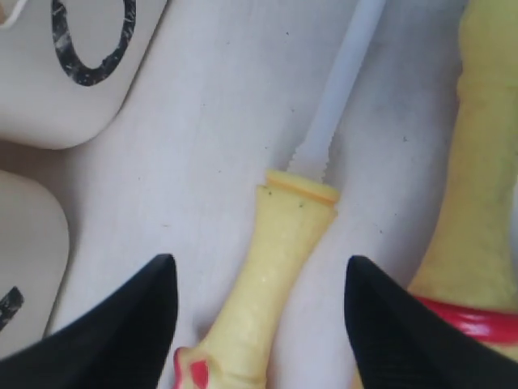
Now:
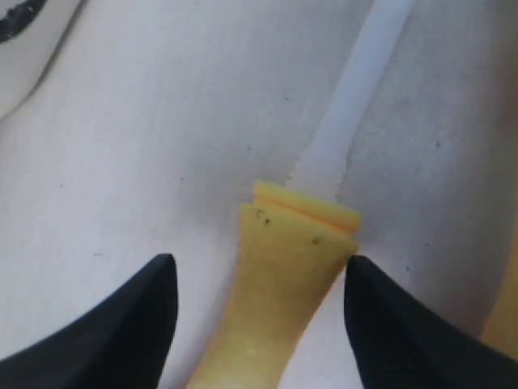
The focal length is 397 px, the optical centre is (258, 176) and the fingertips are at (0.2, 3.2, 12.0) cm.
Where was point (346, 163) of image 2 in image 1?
[328, 154]
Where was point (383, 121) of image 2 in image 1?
[365, 123]
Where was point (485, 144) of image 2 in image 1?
[441, 138]
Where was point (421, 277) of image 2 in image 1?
[390, 238]
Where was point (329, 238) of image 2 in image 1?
[316, 208]
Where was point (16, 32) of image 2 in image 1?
[108, 74]
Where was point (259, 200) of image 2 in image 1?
[266, 181]
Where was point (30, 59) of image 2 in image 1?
[116, 91]
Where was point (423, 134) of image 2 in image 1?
[394, 132]
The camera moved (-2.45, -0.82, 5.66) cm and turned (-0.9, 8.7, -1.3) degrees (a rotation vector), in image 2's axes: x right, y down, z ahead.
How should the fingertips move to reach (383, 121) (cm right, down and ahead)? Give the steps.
In image 1: (365, 123)
Lens distortion: small
Without the rotation = (365, 123) rotated by (0.9, -8.7, 1.3) degrees = (304, 120)
Shift in x = 304 - 383 = -79 px
Pixels from centre = 304 - 258 = 46 px
Depth = (focal length * move right - pixels from centre * move ahead) / shift = (397 * (-2.45) - 46 * 5.66) / (-79) = (-972.65 - 260.36) / (-79) = -1233.01 / (-79) = 15.6 cm
Right of the camera = (x - centre x) * depth / focal length = (383 - 258) * 15.6 / 397 = 4.9 cm
Down from the camera = (y - centre y) * depth / focal length = (121 - 176) * 15.6 / 397 = -2.2 cm
Offset = (right, down, depth) - fingertips = (4.9, -2.2, 15.6) - (0.2, 3.2, 12.0) = (4.7, -5.4, 3.6) cm
Would the fingertips close on that exact spot? no
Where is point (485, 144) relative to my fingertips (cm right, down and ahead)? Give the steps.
In image 1: (441, 138)
Lens distortion: small
Without the rotation = (441, 138) rotated by (0.9, -8.7, 1.3) degrees = (373, 137)
Shift in x = 373 - 485 = -112 px
Pixels from centre = 373 - 258 = 115 px
Depth = (focal length * move right - pixels from centre * move ahead) / shift = (397 * (-2.45) - 115 * 5.66) / (-112) = (-972.65 - 650.9) / (-112) = -1623.55 / (-112) = 14.5 cm
Right of the camera = (x - centre x) * depth / focal length = (485 - 258) * 14.5 / 397 = 8.3 cm
Down from the camera = (y - centre y) * depth / focal length = (144 - 176) * 14.5 / 397 = -1.2 cm
Offset = (right, down, depth) - fingertips = (8.3, -1.2, 14.5) - (0.2, 3.2, 12.0) = (8.1, -4.4, 2.5) cm
Would the fingertips close on that exact spot? no
